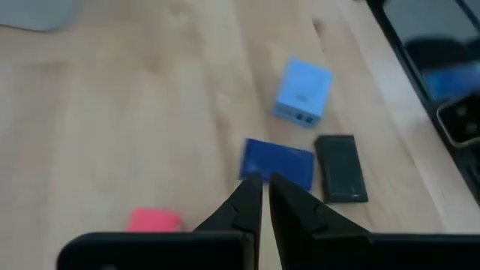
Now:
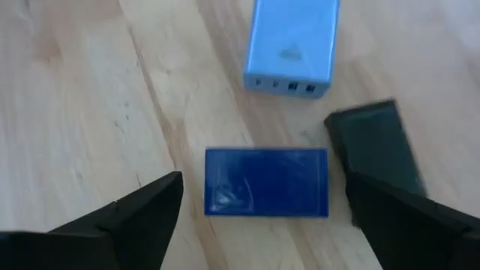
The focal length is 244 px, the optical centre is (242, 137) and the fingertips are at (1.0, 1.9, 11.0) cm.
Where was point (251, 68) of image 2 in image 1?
[280, 100]
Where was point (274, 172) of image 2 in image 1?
[283, 158]
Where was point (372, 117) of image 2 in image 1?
[341, 142]
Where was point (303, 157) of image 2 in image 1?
[300, 154]
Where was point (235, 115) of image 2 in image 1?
[262, 125]
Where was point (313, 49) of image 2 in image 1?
[314, 98]
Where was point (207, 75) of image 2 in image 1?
[249, 101]
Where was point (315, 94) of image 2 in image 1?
[310, 123]
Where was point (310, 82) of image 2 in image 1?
[310, 115]
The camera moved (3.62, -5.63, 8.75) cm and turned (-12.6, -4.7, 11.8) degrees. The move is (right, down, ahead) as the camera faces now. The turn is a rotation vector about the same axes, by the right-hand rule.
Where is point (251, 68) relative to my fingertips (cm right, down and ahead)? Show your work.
Match in image 1: (280, 100)
Lens distortion: small
Without the rotation = (280, 100) rotated by (12.6, 4.7, -11.8) degrees = (289, 32)
Disparity in x = 289 - 251 = 38 px
Pixels from centre = 289 - 242 = 47 px
Depth = (focal length * move right - pixels from centre * move ahead) / disparity = (244 * 3.62 - 47 * 8.75) / 38 = (883.28 - 411.25) / 38 = 472.03 / 38 = 12.4 cm
Right of the camera = (x - centre x) * depth / focal length = (251 - 242) * 12.4 / 244 = 0.5 cm
Down from the camera = (y - centre y) * depth / focal length = (68 - 137) * 12.4 / 244 = -3.5 cm
From the fingertips = (right, down, depth) - fingertips = (0.5, -3.5, 12.4) - (1.0, 1.9, 11.0) = (-0.5, -5.4, 1.4) cm
Between the fingers? no
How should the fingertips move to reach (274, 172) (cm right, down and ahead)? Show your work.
Match in image 1: (283, 158)
Lens distortion: small
Without the rotation = (283, 158) rotated by (12.6, 4.7, -11.8) degrees = (302, 93)
Disparity in y = 93 - 172 = -79 px
Pixels from centre = 93 - 137 = -44 px
Depth = (focal length * move down - pixels from centre * move ahead) / disparity = (244 * (-5.63) - (-44) * 8.75) / (-79) = (-1373.72 - (-385)) / (-79) = -988.72 / (-79) = 12.5 cm
Right of the camera = (x - centre x) * depth / focal length = (274 - 242) * 12.5 / 244 = 1.6 cm
Down from the camera = (y - centre y) * depth / focal length = (172 - 137) * 12.5 / 244 = 1.8 cm
From the fingertips = (right, down, depth) - fingertips = (1.6, 1.8, 12.5) - (1.0, 1.9, 11.0) = (0.6, -0.1, 1.5) cm
Between the fingers? maybe
